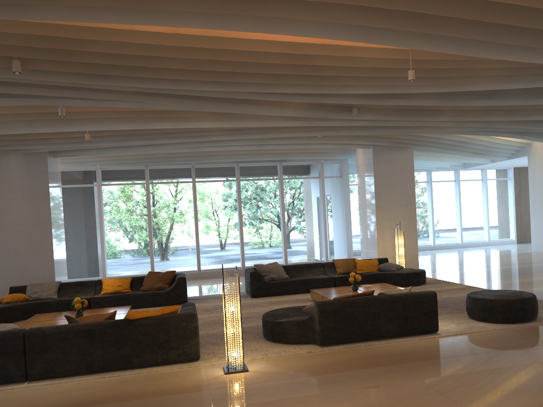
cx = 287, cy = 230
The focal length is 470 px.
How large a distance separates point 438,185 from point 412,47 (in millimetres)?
16366

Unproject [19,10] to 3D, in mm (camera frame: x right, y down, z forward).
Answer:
(-2326, -1914, 4083)

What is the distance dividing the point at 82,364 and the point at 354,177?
15989 mm

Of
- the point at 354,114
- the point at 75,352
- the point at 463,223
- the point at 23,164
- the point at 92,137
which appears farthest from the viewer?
the point at 463,223

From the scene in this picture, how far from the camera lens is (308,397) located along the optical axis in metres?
4.30

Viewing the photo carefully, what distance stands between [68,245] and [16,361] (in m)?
9.44

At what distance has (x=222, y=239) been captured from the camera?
14.8m

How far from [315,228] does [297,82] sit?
906 cm

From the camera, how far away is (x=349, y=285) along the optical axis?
10549mm

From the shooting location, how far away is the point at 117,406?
4341 mm

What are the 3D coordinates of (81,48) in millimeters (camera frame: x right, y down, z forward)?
(-2408, -2132, 5500)

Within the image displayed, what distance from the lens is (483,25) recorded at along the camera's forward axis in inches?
214

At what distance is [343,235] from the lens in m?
15.8

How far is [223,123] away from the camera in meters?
9.07

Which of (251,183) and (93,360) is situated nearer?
(93,360)

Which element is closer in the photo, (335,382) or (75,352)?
(335,382)

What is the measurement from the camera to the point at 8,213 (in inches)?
435

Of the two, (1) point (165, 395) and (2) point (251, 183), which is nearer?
(1) point (165, 395)

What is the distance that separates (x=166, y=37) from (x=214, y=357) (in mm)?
3929

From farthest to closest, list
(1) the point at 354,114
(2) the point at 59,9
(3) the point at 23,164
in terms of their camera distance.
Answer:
(3) the point at 23,164 > (1) the point at 354,114 > (2) the point at 59,9

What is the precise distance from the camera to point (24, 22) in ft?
16.9

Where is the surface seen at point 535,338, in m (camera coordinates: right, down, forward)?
(3.08, 1.34, 5.84)

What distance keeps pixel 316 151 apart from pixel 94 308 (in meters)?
7.88
